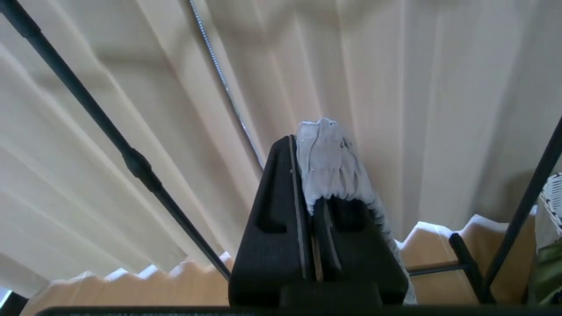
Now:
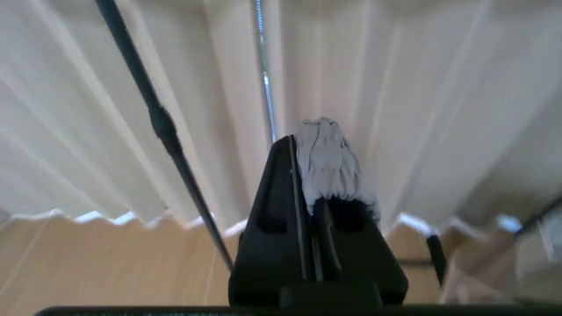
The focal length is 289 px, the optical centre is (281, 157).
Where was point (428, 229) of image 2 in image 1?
[449, 231]
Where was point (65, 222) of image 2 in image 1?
[96, 282]
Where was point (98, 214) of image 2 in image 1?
[124, 271]
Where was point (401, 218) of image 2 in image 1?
[419, 223]
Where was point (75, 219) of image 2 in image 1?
[104, 278]
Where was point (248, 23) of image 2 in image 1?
[204, 64]
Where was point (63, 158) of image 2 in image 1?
[81, 219]
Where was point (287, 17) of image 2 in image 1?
[236, 52]
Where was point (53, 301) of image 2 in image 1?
out of view
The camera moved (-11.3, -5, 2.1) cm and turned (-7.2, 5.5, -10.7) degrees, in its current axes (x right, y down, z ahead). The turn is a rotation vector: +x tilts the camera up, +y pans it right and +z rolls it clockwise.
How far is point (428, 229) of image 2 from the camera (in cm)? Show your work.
In image 1: (449, 231)
Lens distortion: small
Without the rotation = (449, 231) rotated by (7.2, -5.5, 10.7) degrees = (398, 216)
Shift in x = 398 − 428 = -30 px
Pixels from centre = 398 − 281 = 117 px
Depth = (focal length × move right − pixels from centre × move ahead) / shift = (289 × (-11.3) − 117 × 2.1) / (-30) = (-3265.7 − 245.7) / (-30) = -3511.4 / (-30) = 117.0 cm
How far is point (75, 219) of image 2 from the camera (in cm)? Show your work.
In image 1: (104, 278)
Lens distortion: small
Without the rotation = (104, 278) rotated by (7.2, -5.5, 10.7) degrees = (54, 206)
Shift in x = 54 − 75 = -21 px
Pixels from centre = 54 − 281 = -227 px
Depth = (focal length × move right − pixels from centre × move ahead) / shift = (289 × (-11.3) − (-227) × 2.1) / (-21) = (-3265.7 − (-476.7)) / (-21) = -2789 / (-21) = 132.8 cm
